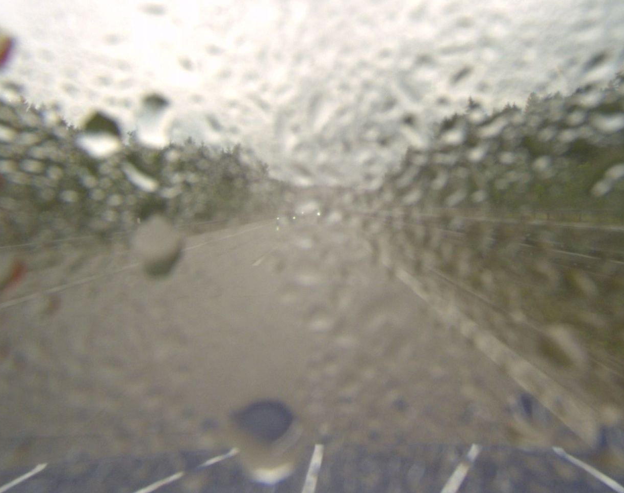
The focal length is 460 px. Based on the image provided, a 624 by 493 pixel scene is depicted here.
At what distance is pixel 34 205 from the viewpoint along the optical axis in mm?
19669

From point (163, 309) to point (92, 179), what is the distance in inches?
730

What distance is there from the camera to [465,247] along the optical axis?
10.9 meters

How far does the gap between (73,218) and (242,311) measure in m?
18.6

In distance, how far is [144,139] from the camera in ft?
214

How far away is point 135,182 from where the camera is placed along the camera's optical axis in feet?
101

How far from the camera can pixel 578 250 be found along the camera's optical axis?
6478mm

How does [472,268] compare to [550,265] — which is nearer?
[550,265]

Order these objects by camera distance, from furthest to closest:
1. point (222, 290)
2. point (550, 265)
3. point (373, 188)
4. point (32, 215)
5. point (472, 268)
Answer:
point (32, 215) > point (472, 268) > point (222, 290) > point (550, 265) > point (373, 188)

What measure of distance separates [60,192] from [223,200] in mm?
32004

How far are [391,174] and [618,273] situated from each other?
181 inches

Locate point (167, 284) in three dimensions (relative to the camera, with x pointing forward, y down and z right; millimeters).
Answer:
(10445, 821, -3176)

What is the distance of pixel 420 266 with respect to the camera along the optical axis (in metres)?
12.3

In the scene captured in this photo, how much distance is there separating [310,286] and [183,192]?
1303 inches

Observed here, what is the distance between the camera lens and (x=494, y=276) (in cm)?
958

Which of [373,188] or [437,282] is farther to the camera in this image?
[437,282]

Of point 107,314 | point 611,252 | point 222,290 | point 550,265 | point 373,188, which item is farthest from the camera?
point 222,290

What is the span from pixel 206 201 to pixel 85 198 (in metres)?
23.3

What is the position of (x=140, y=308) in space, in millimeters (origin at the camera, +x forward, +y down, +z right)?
(8173, 1044, -2946)

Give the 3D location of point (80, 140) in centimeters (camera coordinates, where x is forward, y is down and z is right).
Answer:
(7454, -1714, -3731)

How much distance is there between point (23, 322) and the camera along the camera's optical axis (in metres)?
7.01

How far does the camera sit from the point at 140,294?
9.06 m

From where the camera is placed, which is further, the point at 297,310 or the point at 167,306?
the point at 167,306
